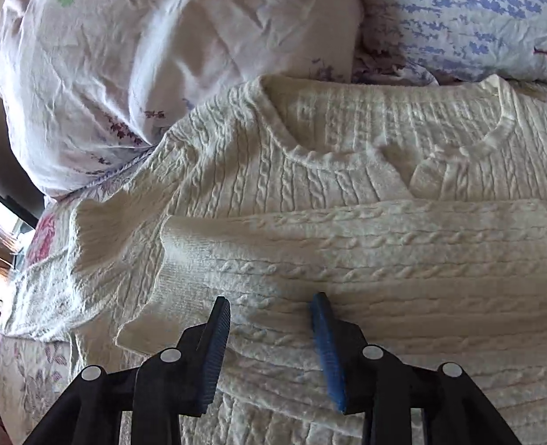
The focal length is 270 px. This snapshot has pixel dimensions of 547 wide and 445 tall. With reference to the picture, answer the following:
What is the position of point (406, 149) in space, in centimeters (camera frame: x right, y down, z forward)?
(8.6, -4.8, 15.8)

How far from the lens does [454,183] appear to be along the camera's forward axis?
0.434 ft

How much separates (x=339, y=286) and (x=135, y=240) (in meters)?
0.17

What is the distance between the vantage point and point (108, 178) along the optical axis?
11.78 inches

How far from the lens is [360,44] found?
195 millimetres

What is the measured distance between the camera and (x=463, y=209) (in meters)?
0.11

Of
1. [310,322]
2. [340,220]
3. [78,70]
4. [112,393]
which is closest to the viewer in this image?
[112,393]

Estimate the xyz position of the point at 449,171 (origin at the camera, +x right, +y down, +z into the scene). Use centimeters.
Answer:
(10.5, -3.2, 13.7)

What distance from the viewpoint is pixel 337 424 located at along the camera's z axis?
0.09 metres

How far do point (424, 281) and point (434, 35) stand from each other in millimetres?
184

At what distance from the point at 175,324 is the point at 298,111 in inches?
6.53

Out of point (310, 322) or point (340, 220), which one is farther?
point (340, 220)

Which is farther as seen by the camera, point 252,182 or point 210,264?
point 252,182

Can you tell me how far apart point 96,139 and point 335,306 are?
273mm

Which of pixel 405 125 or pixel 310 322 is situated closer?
pixel 310 322

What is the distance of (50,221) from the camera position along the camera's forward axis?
33.7 centimetres

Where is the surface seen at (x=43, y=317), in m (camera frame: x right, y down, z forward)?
(-0.284, 0.113, 0.230)

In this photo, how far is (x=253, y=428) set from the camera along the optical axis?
0.336 ft

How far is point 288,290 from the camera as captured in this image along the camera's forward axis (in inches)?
4.96

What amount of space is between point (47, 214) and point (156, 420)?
0.48m

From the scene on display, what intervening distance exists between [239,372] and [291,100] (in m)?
0.18

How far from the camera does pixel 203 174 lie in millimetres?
202

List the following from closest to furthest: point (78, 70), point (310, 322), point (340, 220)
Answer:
point (310, 322), point (340, 220), point (78, 70)
